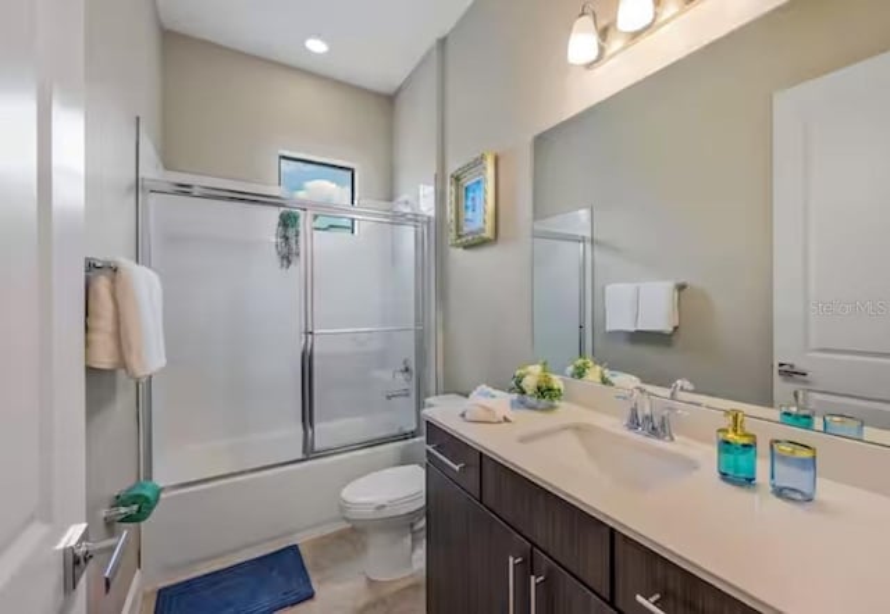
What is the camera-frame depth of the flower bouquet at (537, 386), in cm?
160.1
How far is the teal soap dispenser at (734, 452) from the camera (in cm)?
93.3
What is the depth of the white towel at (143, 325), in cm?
124.0
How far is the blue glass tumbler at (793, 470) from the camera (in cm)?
85.5
